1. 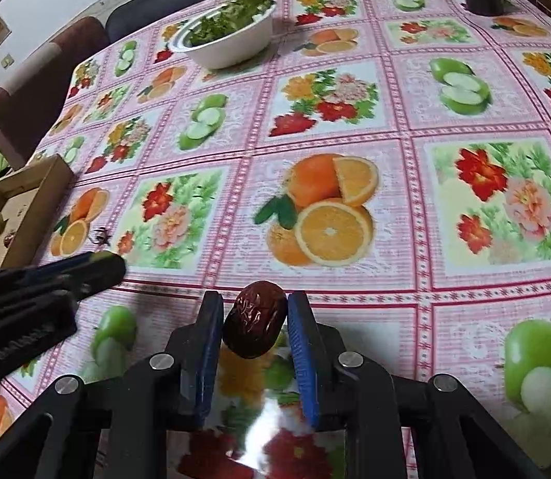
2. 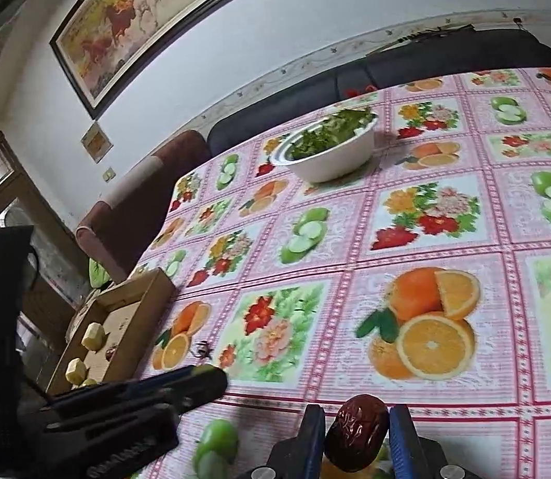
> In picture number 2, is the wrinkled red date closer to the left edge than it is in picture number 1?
no
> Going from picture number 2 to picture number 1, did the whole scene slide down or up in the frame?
up
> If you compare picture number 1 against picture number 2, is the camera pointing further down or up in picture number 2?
up
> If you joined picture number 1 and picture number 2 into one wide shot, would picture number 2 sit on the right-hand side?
no
